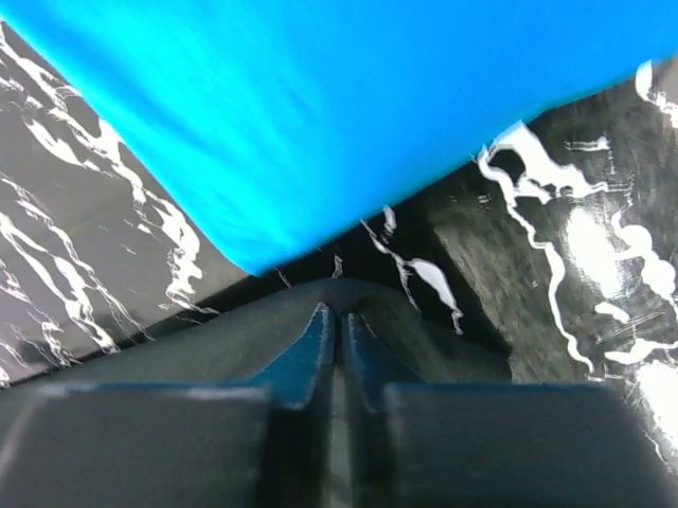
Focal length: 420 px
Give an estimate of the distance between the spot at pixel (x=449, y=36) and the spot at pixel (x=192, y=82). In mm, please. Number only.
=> 88
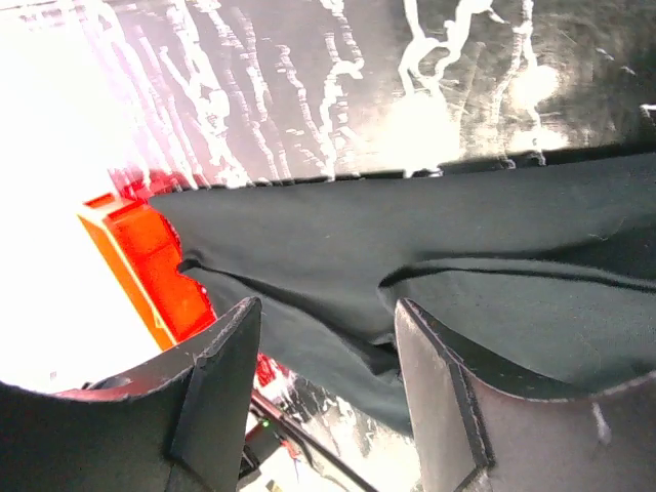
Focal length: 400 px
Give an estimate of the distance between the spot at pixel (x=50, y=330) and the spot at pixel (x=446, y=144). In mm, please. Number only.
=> 885
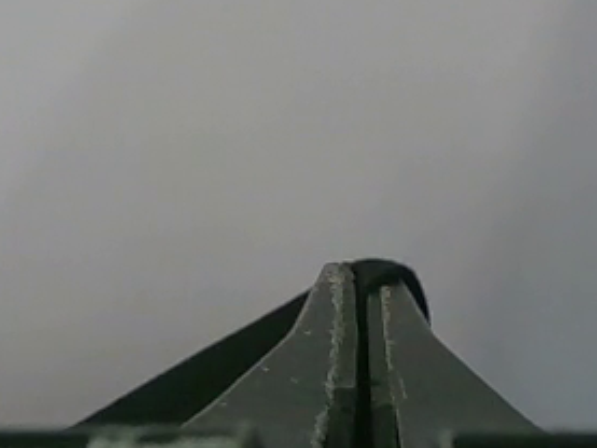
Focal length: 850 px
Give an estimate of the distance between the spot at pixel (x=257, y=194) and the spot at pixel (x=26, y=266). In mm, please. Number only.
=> 168
